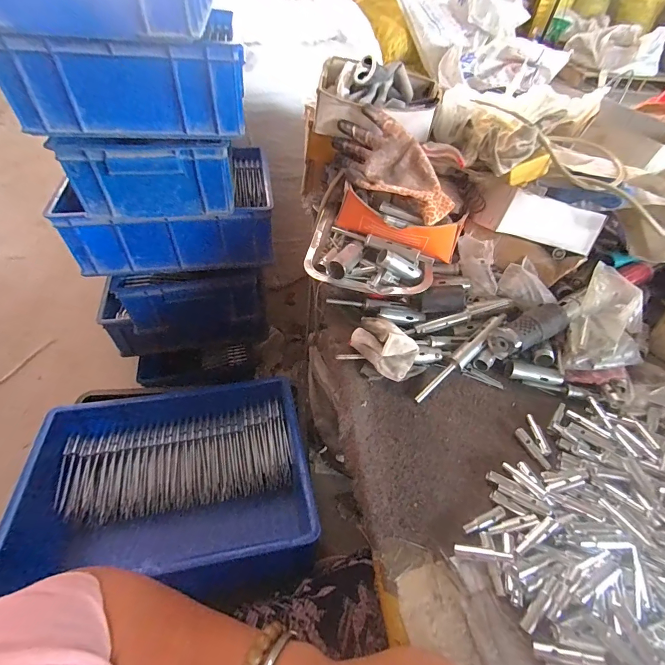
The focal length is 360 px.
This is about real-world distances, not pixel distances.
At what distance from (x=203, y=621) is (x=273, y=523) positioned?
337mm

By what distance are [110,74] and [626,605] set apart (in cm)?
85.8

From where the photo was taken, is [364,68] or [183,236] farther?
[183,236]

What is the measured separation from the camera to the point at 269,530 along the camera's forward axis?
60.1 centimetres

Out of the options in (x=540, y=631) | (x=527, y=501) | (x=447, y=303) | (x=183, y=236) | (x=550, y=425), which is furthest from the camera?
(x=183, y=236)

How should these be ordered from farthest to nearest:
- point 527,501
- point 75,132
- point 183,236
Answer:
point 183,236 > point 75,132 > point 527,501

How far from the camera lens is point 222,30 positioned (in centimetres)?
65.4

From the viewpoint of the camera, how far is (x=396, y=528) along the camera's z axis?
13.98 inches

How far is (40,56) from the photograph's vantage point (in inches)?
19.41

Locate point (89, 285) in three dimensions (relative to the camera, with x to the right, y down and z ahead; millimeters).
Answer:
(-813, -158, 1230)

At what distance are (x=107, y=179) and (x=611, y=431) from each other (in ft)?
2.647

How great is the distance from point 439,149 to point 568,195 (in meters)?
0.195

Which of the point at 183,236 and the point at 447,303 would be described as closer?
the point at 447,303

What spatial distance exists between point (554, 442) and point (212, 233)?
2.275ft

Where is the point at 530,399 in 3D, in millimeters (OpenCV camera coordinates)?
(260, 88, 473)

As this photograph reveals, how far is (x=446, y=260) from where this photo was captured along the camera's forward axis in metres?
0.545

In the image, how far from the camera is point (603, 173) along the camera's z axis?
0.521 metres

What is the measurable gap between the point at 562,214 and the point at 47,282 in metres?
1.655

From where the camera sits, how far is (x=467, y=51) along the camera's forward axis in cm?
188.9

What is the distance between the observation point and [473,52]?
1.881 meters

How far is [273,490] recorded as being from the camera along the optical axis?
66.2cm

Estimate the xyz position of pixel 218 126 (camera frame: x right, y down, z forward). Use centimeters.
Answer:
(-18.1, -33.0, 58.6)
